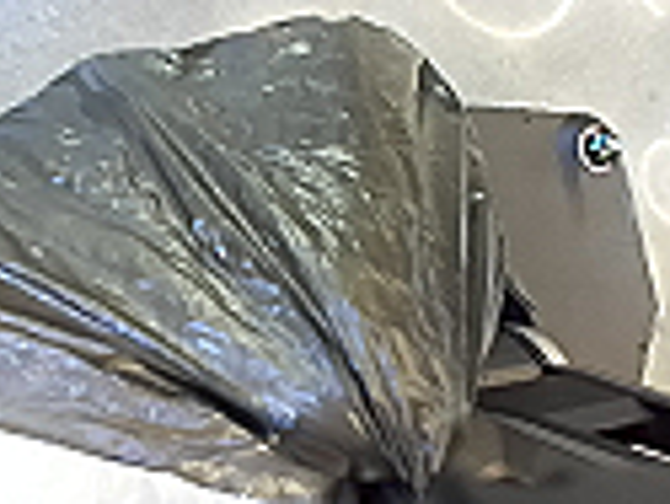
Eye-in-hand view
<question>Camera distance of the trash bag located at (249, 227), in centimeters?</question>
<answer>14.1</answer>
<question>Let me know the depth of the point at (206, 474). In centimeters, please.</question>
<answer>13.8</answer>
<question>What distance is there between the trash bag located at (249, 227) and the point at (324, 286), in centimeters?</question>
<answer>2.8</answer>
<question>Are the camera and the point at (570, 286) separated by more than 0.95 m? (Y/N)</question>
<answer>N.</answer>
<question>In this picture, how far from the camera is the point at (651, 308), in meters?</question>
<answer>0.592</answer>
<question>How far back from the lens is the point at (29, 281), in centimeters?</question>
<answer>15.2</answer>
